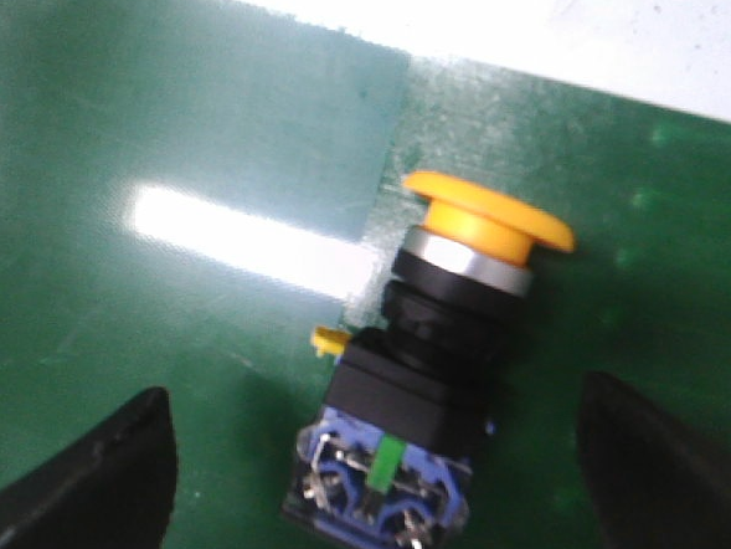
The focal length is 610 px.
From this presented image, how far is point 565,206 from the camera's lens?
14.7 centimetres

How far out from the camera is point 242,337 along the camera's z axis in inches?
6.15

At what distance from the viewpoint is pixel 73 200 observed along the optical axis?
6.40 inches

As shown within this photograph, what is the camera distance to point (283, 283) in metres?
0.155

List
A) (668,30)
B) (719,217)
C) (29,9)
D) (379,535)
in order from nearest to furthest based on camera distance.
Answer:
(379,535)
(719,217)
(29,9)
(668,30)

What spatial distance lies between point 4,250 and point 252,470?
3.46 inches

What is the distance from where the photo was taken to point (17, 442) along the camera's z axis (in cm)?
16.3

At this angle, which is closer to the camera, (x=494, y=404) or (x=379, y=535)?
(x=379, y=535)

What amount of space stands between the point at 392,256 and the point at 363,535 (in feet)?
0.209

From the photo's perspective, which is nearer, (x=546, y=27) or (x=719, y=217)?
(x=719, y=217)

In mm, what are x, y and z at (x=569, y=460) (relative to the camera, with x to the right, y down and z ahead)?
(48, 44, 146)

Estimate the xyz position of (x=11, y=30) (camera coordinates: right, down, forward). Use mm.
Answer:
(-96, -66, 166)

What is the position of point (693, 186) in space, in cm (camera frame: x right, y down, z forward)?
(7.7, -2.1, 14.4)

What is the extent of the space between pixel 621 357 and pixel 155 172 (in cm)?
12.5

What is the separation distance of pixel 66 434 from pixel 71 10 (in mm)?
112

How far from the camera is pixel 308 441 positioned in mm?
126

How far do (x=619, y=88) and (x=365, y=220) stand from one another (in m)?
0.119

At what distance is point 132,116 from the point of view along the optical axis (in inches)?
6.34

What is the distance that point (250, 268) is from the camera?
0.514ft

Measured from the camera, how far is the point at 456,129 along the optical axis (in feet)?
0.494

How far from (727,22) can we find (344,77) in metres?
0.147

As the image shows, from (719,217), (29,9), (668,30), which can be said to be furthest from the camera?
(668,30)

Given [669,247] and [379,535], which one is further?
[669,247]
